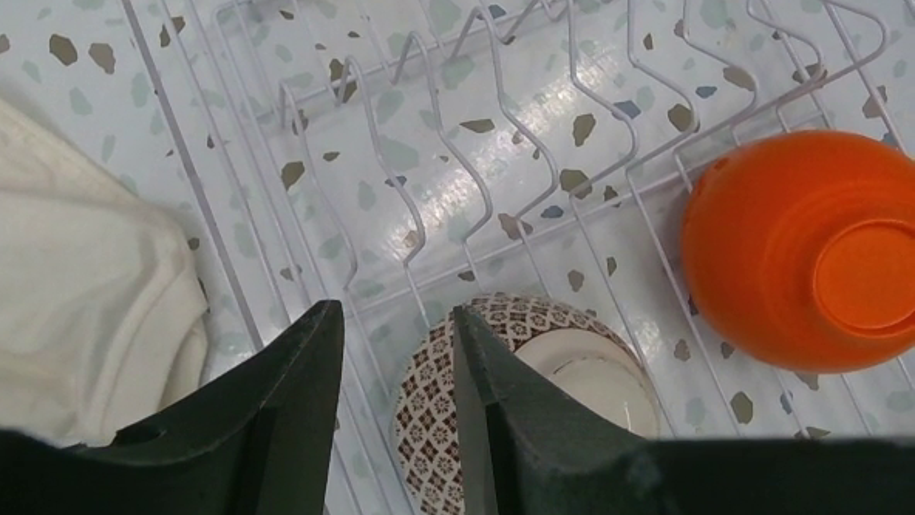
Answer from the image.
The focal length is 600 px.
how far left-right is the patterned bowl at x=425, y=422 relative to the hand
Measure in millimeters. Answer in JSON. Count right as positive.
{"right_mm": 7}

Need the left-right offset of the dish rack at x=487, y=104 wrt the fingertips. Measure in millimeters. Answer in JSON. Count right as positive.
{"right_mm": 41}

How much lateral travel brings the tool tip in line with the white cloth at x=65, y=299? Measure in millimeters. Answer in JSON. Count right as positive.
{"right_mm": -166}

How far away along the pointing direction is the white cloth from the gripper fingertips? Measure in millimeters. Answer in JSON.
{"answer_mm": 82}

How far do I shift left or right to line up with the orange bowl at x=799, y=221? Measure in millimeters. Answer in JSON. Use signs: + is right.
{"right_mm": 156}

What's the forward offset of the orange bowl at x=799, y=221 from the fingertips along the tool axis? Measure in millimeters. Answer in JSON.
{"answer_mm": 76}

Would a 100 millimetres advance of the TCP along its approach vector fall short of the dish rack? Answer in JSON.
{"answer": true}

